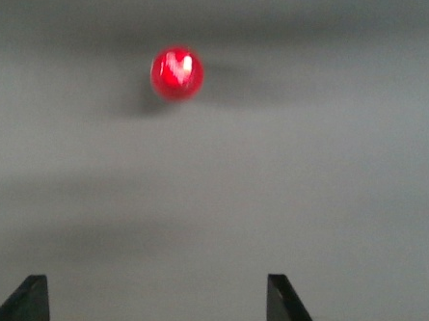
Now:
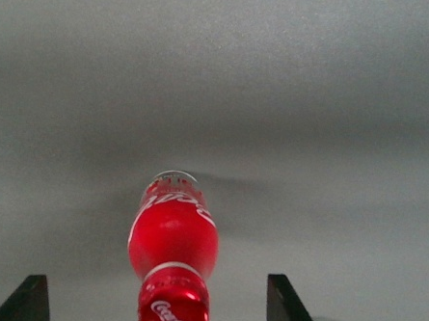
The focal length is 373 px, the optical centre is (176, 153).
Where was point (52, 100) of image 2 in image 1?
[94, 11]
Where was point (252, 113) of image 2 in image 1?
[226, 19]
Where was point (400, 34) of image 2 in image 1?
out of view
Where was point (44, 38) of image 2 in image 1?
out of view
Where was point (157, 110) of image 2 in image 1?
[163, 17]
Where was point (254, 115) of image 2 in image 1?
[227, 20]
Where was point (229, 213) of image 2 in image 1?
[212, 88]
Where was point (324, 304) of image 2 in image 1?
[277, 153]
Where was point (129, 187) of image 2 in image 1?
[145, 70]
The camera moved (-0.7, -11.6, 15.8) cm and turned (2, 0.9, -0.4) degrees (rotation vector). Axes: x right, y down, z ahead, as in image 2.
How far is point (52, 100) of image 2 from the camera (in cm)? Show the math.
In image 1: (94, 11)
Lens distortion: small
With the camera's turn undone = (94, 11) rotated by (-2, -0.9, 0.4) degrees = (90, 25)
Shift in y = 25 - 100 = -75 px
Pixels from centre = 25 - 153 = -128 px
Depth = (focal length * move down - pixels from centre * move ahead) / shift = (373 * (-11.6) - (-128) * 15.8) / (-75) = (-4326.8 - (-2022.4)) / (-75) = -2304.4 / (-75) = 30.7 cm
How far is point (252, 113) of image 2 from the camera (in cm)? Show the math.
In image 1: (226, 19)
Lens distortion: small
With the camera's turn undone = (226, 19) rotated by (-2, -0.9, 0.4) degrees = (220, 34)
Shift in y = 34 - 113 = -79 px
Pixels from centre = 34 - 153 = -119 px
Depth = (focal length * move down - pixels from centre * move ahead) / shift = (373 * (-11.6) - (-119) * 15.8) / (-79) = (-4326.8 - (-1880.2)) / (-79) = -2446.6 / (-79) = 31.0 cm
